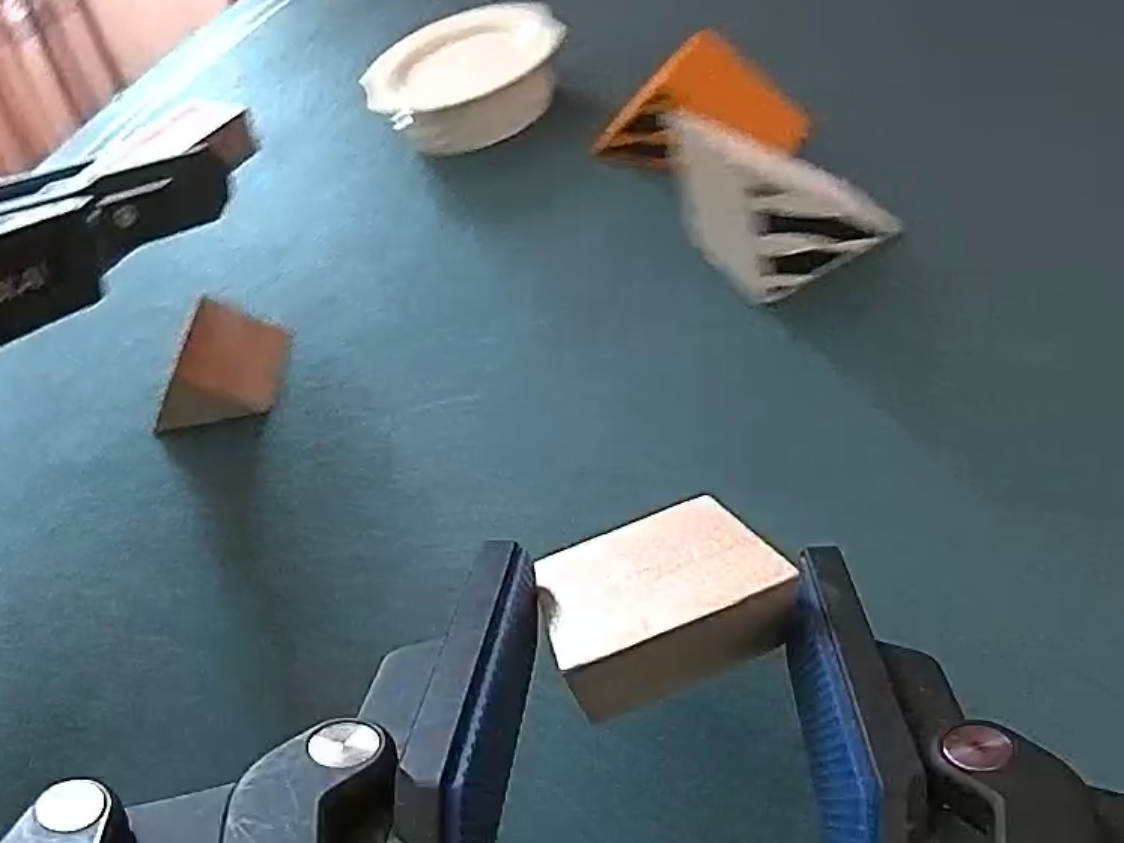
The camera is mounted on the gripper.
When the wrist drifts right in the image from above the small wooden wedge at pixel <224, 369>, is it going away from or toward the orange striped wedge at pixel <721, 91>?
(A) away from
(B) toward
(B) toward
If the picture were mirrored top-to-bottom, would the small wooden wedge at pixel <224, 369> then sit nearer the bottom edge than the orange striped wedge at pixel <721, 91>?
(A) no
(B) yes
(A) no
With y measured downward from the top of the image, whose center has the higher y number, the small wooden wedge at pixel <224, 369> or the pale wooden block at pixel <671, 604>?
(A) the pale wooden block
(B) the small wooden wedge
(A) the pale wooden block
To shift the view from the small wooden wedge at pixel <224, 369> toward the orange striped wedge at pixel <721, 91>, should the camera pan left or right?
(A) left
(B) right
(B) right
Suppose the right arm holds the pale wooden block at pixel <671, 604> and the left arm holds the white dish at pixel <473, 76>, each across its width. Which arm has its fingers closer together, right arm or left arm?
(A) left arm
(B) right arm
(B) right arm
